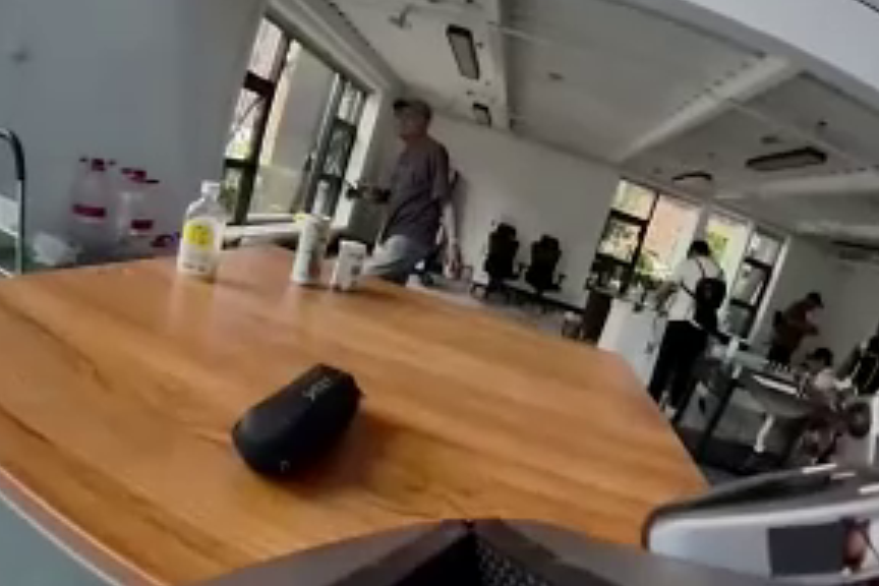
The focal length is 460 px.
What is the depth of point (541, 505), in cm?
40.5
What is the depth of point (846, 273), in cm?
424.8
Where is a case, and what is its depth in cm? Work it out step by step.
Pixel: (294, 422)
Opposite edges: (278, 388), (325, 460)
Apparent span = √((325 - 278)² + (460 - 388)²) = 86 px
Physical span ≈ 7.5 cm
Distance from the camera = focal length · physical span / apparent span = 460 · 7.5 / 86 = 40.1 cm
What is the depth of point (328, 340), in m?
0.670
